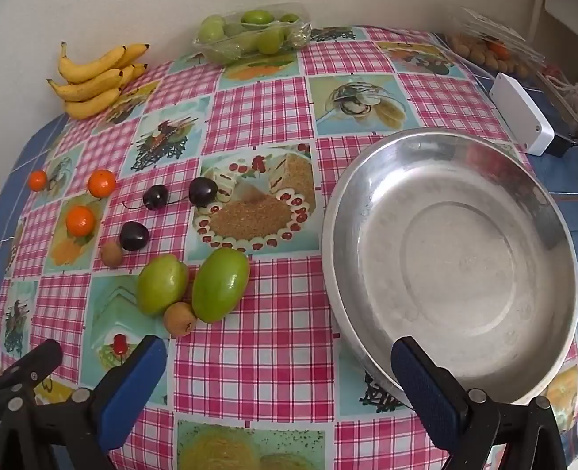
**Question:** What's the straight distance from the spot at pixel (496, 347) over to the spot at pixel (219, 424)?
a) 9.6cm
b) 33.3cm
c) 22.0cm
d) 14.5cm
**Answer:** c)

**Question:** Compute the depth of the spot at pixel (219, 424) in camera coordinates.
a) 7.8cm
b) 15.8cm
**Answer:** b)

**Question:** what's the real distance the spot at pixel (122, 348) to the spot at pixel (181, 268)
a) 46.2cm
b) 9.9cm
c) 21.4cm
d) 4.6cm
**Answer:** b)

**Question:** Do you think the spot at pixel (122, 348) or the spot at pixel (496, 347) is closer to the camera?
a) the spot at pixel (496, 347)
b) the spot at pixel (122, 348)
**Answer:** a)

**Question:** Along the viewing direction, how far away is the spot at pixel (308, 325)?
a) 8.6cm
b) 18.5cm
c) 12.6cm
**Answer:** b)

